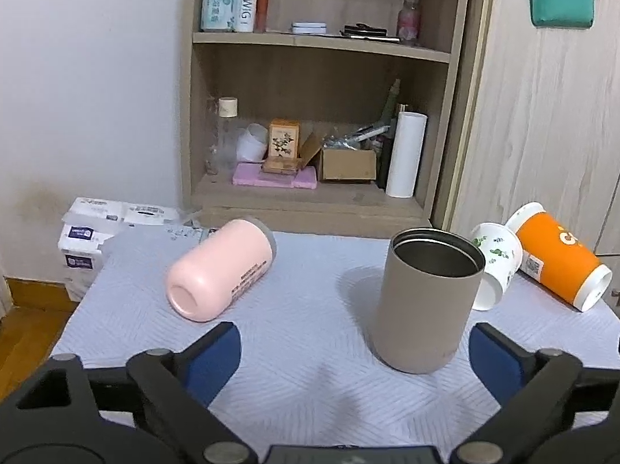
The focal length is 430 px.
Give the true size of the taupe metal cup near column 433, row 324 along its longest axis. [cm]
12.0 cm.

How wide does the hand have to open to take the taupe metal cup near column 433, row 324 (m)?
0.071 m.

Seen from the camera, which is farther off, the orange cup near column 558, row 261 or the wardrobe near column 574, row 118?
The wardrobe.

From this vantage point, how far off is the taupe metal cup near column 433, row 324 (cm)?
31.3 cm.

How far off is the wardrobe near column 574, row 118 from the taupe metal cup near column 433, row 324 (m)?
0.624 m.

